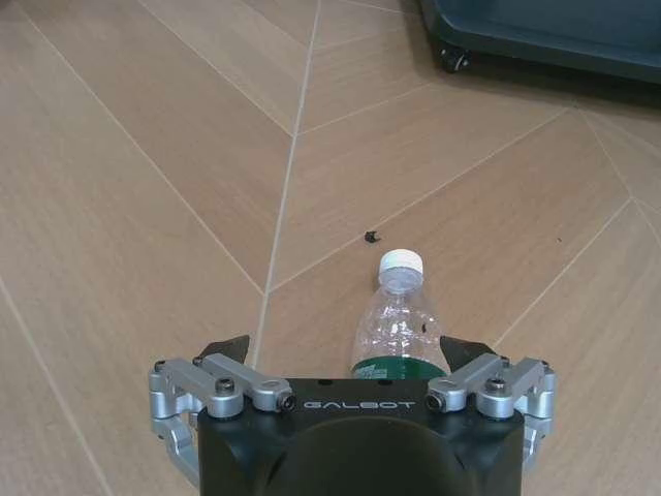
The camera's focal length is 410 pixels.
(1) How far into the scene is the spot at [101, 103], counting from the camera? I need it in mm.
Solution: 408
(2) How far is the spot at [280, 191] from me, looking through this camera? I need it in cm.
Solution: 37.4
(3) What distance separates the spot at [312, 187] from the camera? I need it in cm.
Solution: 38.5
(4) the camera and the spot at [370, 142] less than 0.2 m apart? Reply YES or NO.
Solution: NO
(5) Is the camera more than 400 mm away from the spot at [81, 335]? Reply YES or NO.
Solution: NO
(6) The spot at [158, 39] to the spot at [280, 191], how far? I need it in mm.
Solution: 302
